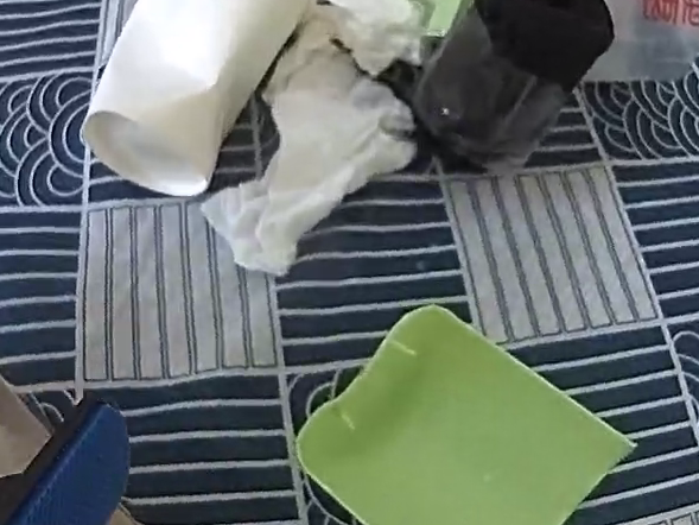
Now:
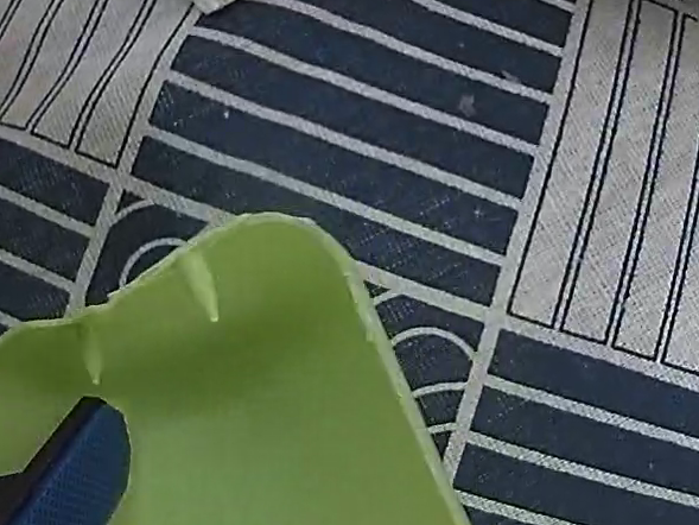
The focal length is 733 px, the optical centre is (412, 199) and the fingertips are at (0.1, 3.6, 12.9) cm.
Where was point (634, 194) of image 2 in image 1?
[513, 269]
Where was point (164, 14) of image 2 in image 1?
[256, 285]
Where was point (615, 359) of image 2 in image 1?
[545, 341]
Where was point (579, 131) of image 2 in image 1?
[475, 254]
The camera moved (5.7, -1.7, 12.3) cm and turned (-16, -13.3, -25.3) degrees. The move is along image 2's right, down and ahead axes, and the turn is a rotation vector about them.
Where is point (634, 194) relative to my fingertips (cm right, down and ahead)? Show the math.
In image 1: (513, 269)
Lens distortion: too large to triangulate
Depth by eye: about 12.6 cm
Right of the camera = (x - centre x) * depth / focal length = (634 - 412) * 12.6 / 733 = 3.8 cm
Down from the camera = (y - centre y) * depth / focal length = (194 - 199) * 12.6 / 733 = -0.1 cm
From the fingertips = (right, down, depth) - fingertips = (3.8, -0.1, 12.6) - (0.1, 3.6, 12.9) = (3.7, -3.7, -0.3) cm
If I closed now, would that point be between the fingertips? no
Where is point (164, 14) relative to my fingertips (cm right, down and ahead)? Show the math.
In image 1: (256, 285)
Lens distortion: large, but it has little effect on this depth
Corrected for the turn = (256, 285) rotated by (16, 13.3, 25.3) degrees = (446, 47)
Disparity in x = 446 - 164 = 282 px
Pixels from centre = 446 - 412 = 34 px
Depth = (focal length * move right - pixels from centre * move ahead) / disparity = (733 * 5.7 - 34 * 12.3) / 282 = (4178.1 - 418.2) / 282 = 3759.9 / 282 = 13.3 cm
Right of the camera: about -4.8 cm
Down from the camera: about -3.6 cm
From the fingertips = (right, down, depth) - fingertips = (-4.8, -3.6, 13.3) - (0.1, 3.6, 12.9) = (-4.9, -7.2, 0.4) cm
If I closed now, would that point be between the fingertips? no
